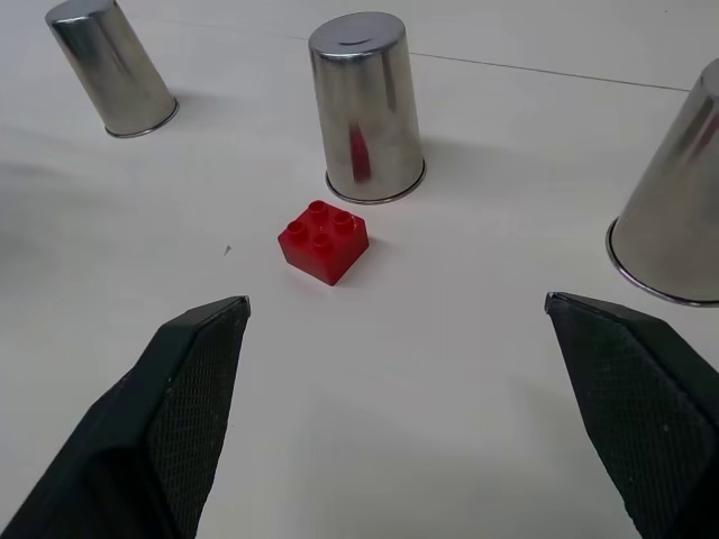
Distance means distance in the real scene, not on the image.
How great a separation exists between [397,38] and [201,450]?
0.19m

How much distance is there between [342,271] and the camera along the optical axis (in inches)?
8.53

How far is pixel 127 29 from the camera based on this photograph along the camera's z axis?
301 millimetres

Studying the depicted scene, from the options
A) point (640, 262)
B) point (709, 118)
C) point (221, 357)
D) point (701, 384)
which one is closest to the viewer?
point (701, 384)

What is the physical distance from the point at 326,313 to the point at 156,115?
0.763 ft

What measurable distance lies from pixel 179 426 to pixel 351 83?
180 mm

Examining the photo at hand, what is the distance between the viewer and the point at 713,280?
0.18 metres

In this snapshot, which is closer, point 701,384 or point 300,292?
point 701,384

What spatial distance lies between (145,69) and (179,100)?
4.3 cm

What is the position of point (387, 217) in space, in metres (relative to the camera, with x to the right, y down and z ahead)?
(0.018, -0.028, 0.240)

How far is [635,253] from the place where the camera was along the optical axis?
196 mm

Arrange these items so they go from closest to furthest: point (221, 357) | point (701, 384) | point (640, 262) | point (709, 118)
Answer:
point (701, 384) → point (221, 357) → point (709, 118) → point (640, 262)

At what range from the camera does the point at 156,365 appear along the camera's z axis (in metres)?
0.07

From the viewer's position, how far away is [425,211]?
0.24m

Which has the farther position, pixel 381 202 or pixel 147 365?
pixel 381 202

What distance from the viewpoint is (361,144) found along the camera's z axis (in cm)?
22.5

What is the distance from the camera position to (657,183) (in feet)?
0.58

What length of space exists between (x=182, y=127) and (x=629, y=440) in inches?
13.43

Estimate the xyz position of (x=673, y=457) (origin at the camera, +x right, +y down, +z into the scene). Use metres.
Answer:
(0.046, 0.027, 0.062)

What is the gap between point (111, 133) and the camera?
341mm

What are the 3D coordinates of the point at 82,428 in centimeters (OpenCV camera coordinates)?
(-3.7, 2.1, 5.9)

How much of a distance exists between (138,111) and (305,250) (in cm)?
20.8

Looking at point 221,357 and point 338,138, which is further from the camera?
point 338,138
